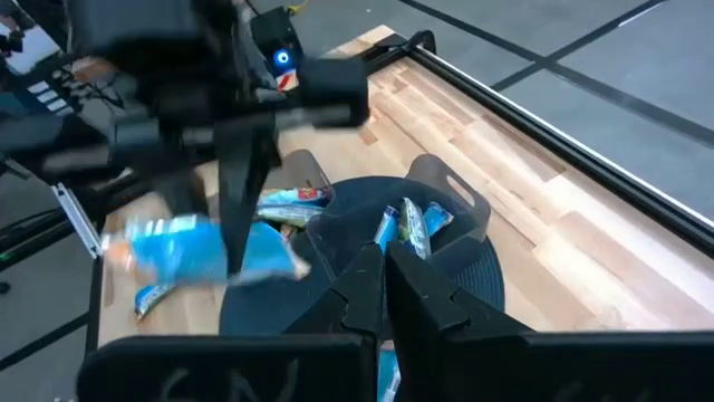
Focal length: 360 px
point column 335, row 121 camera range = 0.212 m
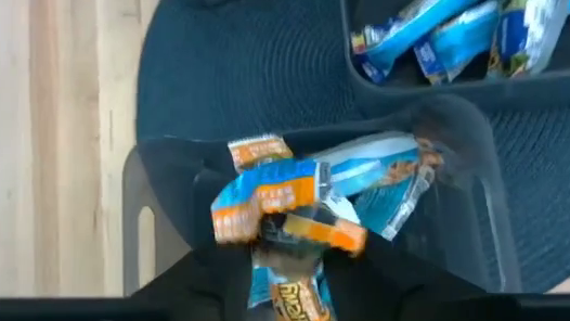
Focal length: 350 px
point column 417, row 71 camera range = 0.254 m
